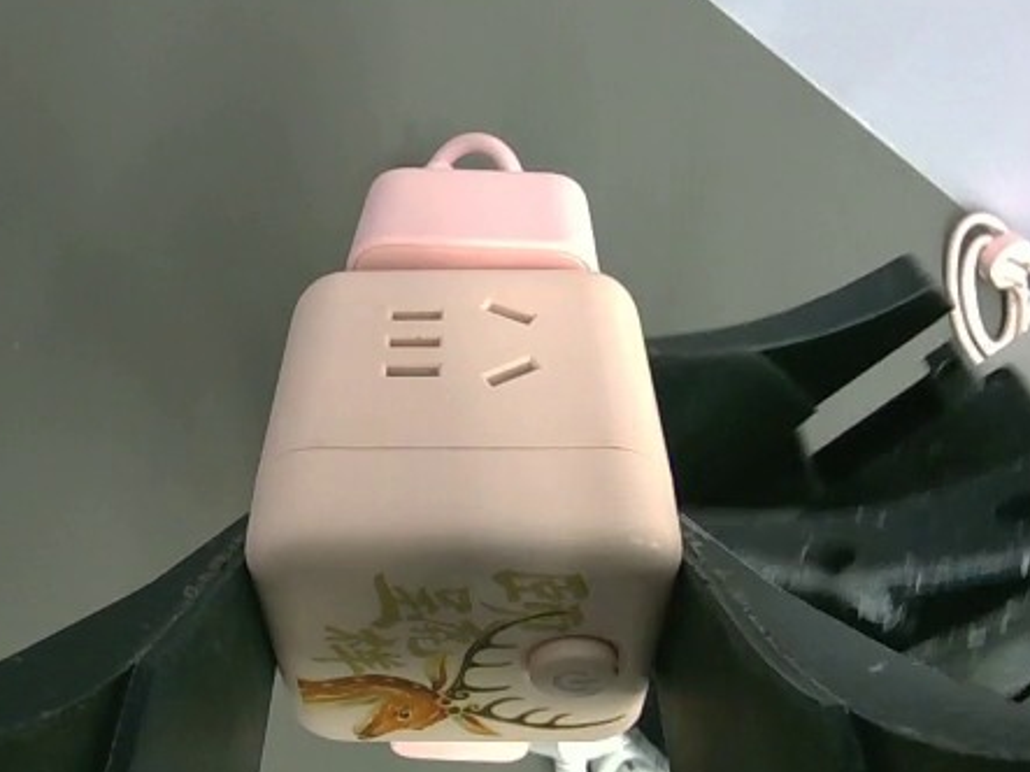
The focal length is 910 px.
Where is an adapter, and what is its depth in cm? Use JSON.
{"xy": [463, 542], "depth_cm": 11.2}
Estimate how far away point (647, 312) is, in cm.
42.7
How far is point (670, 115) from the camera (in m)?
0.449
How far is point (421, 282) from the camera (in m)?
0.146
